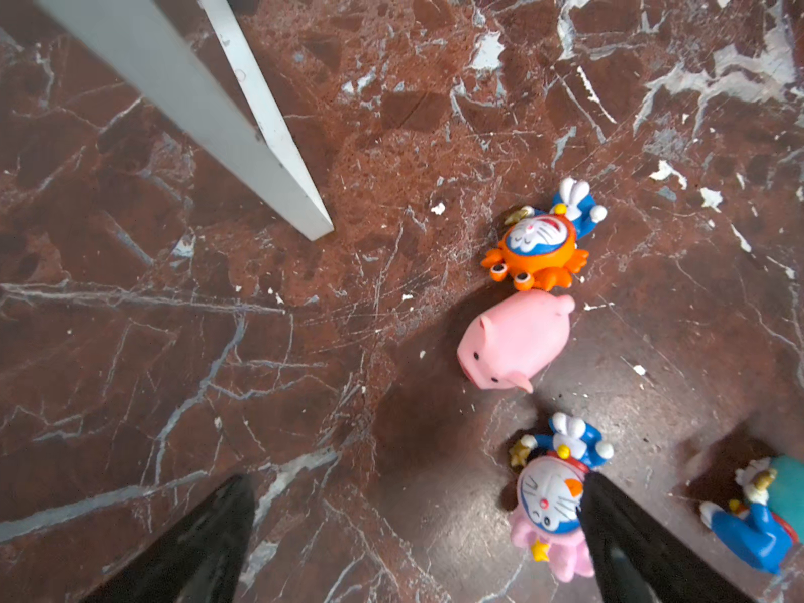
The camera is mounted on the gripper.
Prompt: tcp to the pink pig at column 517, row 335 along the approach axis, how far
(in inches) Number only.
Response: 1.9

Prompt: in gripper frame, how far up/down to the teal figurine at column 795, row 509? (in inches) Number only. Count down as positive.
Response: 1.3

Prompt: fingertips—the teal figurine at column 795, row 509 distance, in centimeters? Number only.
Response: 14.6

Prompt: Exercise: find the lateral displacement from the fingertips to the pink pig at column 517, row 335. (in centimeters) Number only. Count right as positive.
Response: 4.0

